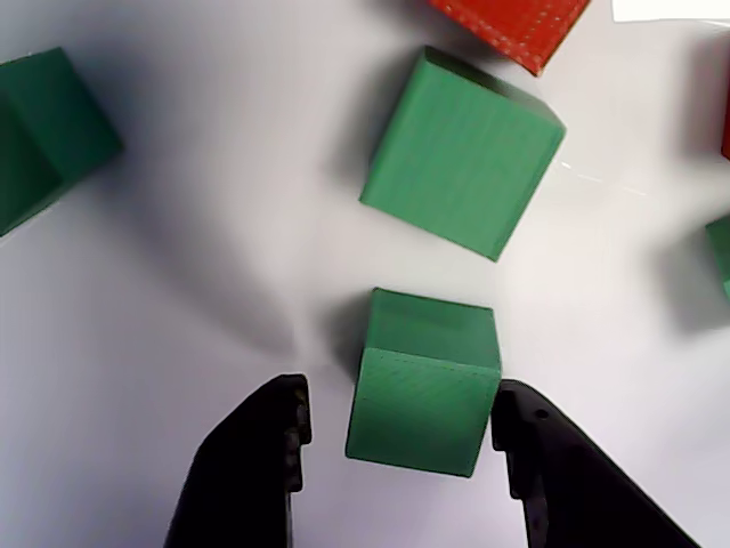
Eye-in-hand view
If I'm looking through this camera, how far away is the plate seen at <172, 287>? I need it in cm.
about 10.7 centimeters

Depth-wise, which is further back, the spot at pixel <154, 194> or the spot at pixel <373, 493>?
the spot at pixel <373, 493>

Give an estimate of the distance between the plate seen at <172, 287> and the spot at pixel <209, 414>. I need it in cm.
about 2.9 centimeters

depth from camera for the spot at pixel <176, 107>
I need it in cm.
about 9.4 centimeters

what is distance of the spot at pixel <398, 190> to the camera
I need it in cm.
about 8.1 centimeters

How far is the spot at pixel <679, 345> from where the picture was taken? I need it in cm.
about 11.1 centimeters

